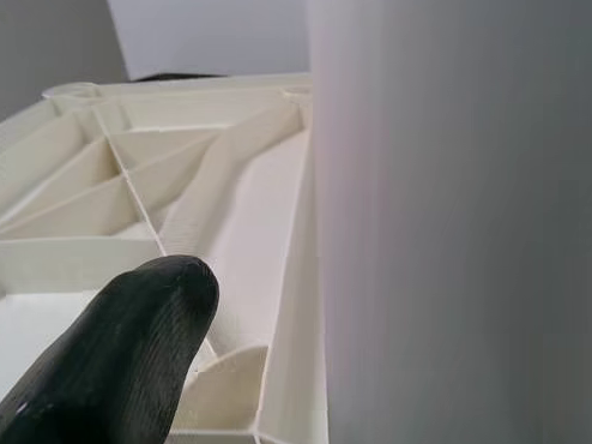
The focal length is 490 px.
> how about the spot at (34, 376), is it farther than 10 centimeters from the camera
no
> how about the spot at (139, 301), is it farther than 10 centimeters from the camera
no
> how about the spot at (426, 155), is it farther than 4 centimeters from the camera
yes
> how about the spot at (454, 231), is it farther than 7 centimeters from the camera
no
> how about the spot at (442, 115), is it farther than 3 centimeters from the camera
yes
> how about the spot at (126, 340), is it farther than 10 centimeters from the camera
no
